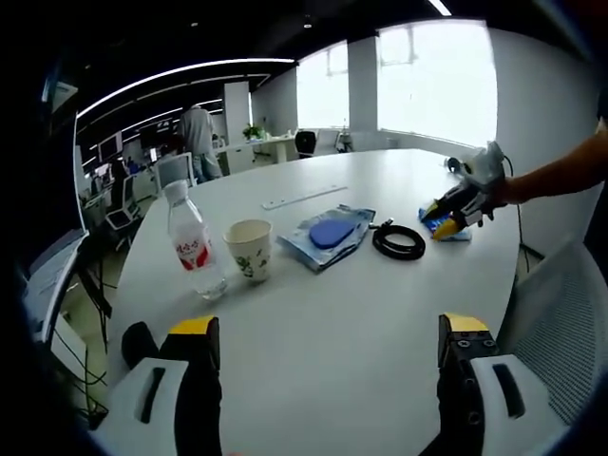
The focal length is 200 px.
(1) distance camera the cup seen at 248,250
(in millimetres)
Solution: 260 millimetres
(2) If I'm looking through this camera, how far away is the point at 404,263? (in millimetres)
Solution: 327 millimetres
(3) So which is further, the point at 409,370 or the point at 405,86?
Solution: the point at 405,86
(4) How far do you reckon the cup seen at 248,250 is from the point at 409,370? (in millimetres)
Solution: 252 millimetres
(5) Camera distance of the point at 256,268? (in millimetres)
Solution: 281 millimetres
(6) Need the closer of the point at 287,147 and the point at 480,230 to the camera.
Solution: the point at 480,230
(7) Camera-to-point at 167,128 range? (in millimetres)
Solution: 2074 millimetres
